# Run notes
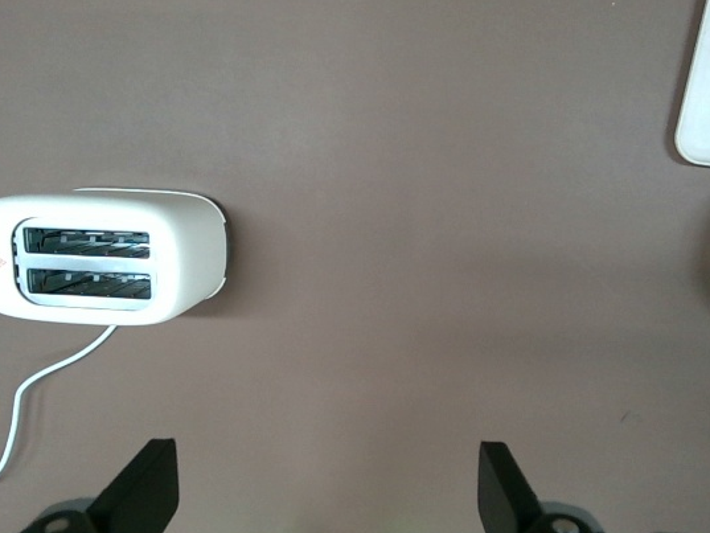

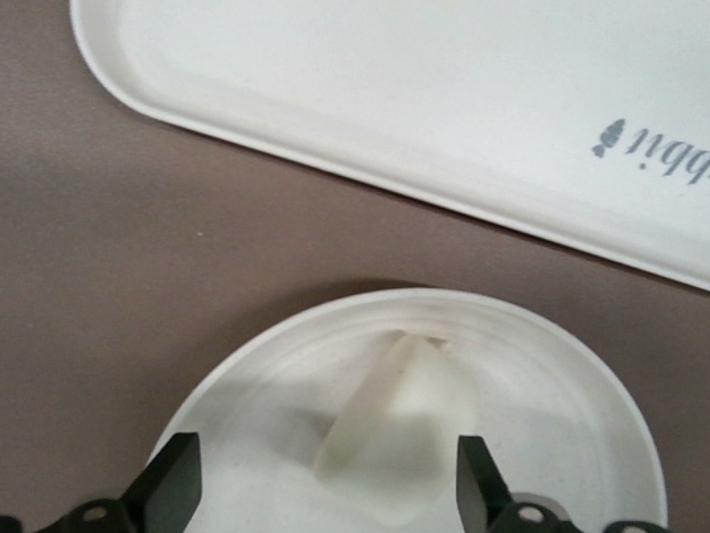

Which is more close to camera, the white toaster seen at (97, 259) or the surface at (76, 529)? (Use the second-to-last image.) The surface at (76, 529).
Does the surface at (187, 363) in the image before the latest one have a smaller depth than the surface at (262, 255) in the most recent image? No.
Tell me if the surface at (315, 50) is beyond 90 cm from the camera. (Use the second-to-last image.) No.
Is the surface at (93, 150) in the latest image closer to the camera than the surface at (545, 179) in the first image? Yes.
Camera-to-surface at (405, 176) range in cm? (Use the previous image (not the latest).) About 63.6 cm.
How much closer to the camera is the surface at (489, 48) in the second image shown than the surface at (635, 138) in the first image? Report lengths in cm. 43.0 cm.
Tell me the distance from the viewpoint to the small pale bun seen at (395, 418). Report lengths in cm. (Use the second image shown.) About 17.0 cm.
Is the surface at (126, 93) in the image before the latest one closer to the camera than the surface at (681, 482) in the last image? No.
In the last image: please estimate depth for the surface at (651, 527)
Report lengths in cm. About 9.9 cm.
